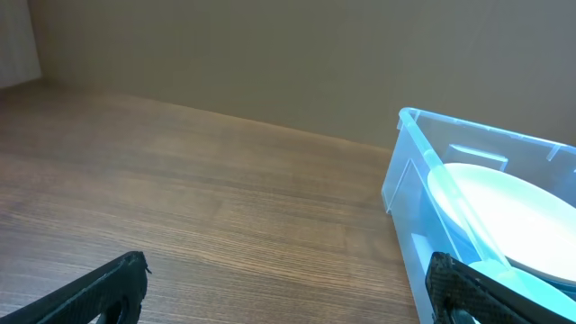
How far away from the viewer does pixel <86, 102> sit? 21.4 inches
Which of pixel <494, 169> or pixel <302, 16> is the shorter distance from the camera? pixel <494, 169>
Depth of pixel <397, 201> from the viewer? 15.9 inches
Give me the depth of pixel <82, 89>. 23.2 inches
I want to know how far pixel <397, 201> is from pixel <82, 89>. 24.9 inches
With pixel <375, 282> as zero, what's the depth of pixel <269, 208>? 2.8 inches
